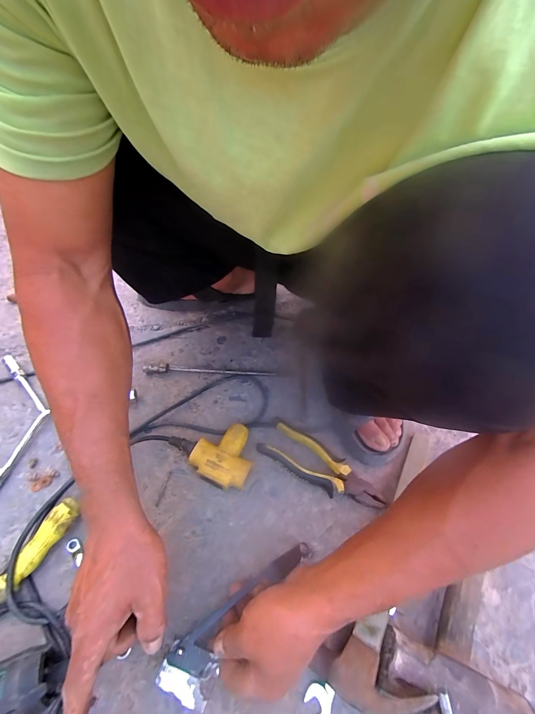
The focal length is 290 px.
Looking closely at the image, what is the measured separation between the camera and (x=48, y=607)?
0.322 metres

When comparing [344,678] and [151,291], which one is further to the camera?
[151,291]

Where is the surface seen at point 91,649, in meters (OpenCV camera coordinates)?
(-0.141, 0.235, 0.234)

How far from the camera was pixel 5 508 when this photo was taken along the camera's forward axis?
38.1 centimetres

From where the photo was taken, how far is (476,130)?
0.452ft

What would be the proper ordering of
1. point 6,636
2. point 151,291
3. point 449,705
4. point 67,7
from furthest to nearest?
point 151,291
point 6,636
point 449,705
point 67,7

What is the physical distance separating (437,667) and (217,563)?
247 mm

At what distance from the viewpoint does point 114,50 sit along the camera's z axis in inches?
7.01

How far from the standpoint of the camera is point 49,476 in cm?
40.6

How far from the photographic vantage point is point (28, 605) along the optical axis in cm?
32.1

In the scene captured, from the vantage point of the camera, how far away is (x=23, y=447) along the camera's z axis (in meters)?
0.424

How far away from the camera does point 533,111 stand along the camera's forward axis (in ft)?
0.406

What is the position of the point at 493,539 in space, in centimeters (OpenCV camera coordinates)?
(16.6, 13.4, 21.5)

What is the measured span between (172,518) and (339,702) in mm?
261

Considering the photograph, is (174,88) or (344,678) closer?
(174,88)

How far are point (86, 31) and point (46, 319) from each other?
198 mm

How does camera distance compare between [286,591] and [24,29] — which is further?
[286,591]

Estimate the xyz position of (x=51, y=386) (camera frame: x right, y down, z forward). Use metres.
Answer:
(-0.199, 0.028, 0.268)

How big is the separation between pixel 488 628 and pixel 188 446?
434 millimetres

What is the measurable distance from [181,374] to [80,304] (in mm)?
258

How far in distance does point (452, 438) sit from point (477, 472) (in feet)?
0.968

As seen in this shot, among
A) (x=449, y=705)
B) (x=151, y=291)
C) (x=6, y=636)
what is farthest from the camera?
(x=151, y=291)

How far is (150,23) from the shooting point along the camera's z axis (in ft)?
0.522
